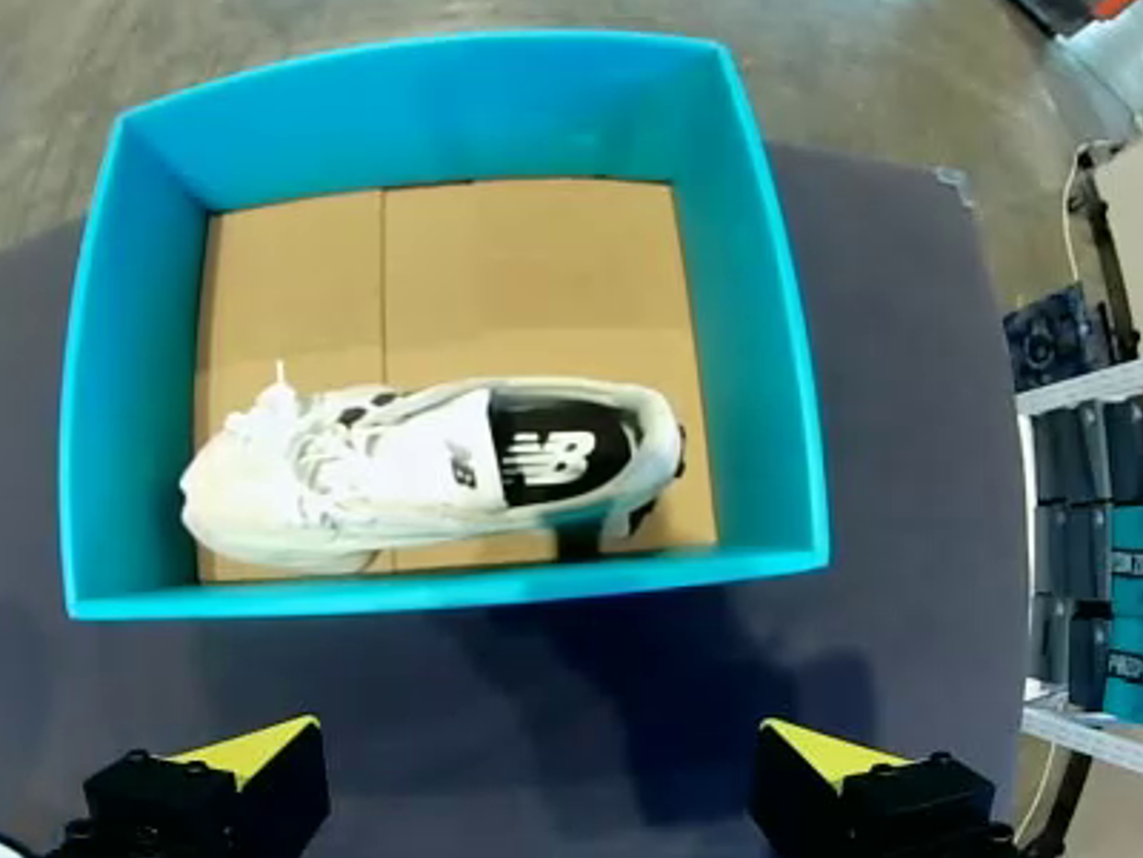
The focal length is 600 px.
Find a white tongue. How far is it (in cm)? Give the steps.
Location: (435, 459)
Endpoints: (426, 411), (439, 504)
Size in pixels = √((439 - 426)² + (504 - 411)²) = 94 px
True size ≈ 4.4 cm
Depth = focal length × true size / size in pixels = 600 × 4.4 / 94 = 28.1 cm
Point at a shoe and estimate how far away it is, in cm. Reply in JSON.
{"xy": [321, 481], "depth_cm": 28.7}
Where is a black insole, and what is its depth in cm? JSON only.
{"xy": [564, 450], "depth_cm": 33.4}
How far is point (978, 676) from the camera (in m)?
0.401
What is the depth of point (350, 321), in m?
0.380
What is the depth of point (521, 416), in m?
0.336
